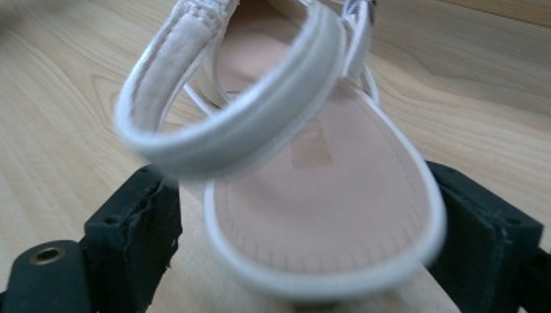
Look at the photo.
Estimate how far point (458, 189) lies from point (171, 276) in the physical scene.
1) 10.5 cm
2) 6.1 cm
1) 10.5 cm
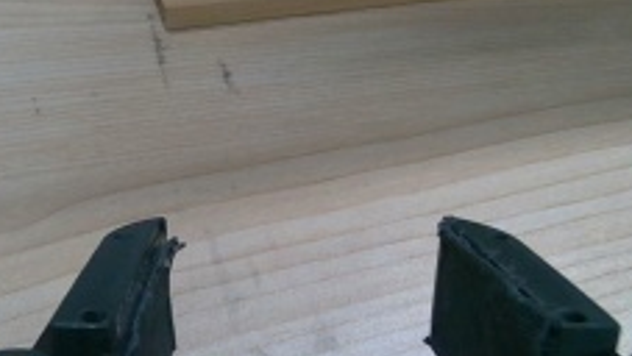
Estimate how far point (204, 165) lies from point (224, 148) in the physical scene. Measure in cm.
0.9 cm.
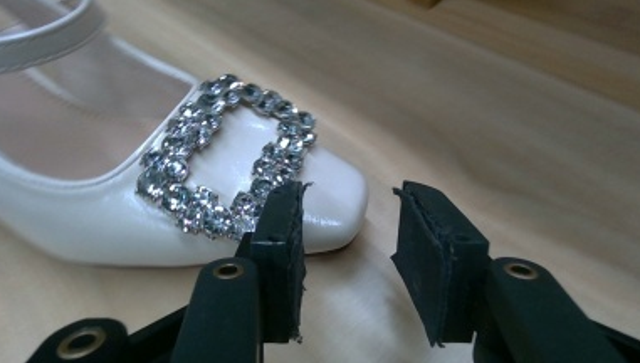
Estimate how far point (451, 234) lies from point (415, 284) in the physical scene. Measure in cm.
2.1 cm.
